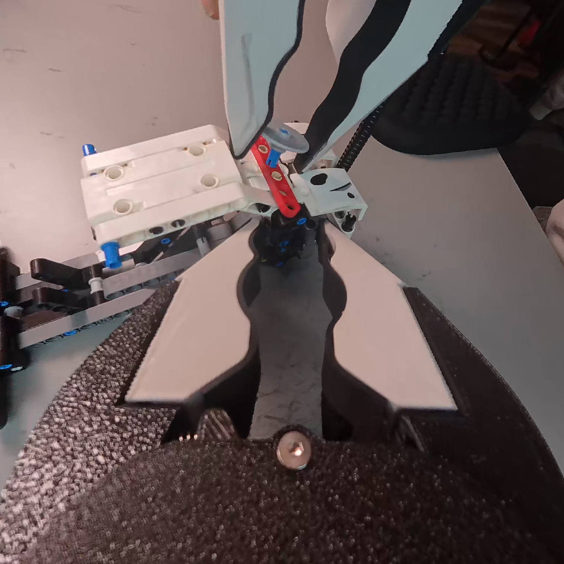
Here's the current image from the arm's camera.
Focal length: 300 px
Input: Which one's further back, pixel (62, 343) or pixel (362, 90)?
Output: pixel (62, 343)
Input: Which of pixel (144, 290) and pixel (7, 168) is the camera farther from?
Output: pixel (7, 168)
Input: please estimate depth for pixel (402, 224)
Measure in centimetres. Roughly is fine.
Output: 23
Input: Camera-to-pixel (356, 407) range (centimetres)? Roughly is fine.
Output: 7
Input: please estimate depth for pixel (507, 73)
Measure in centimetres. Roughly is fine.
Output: 166
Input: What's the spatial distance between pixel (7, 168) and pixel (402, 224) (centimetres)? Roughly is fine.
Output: 28
